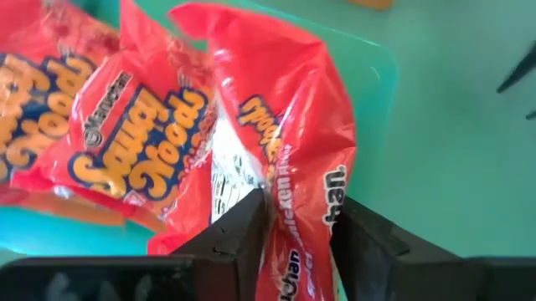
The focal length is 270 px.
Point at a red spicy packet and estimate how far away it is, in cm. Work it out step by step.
Location: (129, 150)
Edges: (97, 202), (181, 41)
Apparent size = √((181 - 97)² + (202 - 41)²) = 182 px
Actual size ≈ 10.6 cm
Depth = focal length · actual size / apparent size = 270 · 10.6 / 182 = 15.7 cm
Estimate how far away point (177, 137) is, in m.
0.16
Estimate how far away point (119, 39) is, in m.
0.18
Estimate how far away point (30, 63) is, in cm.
14.9
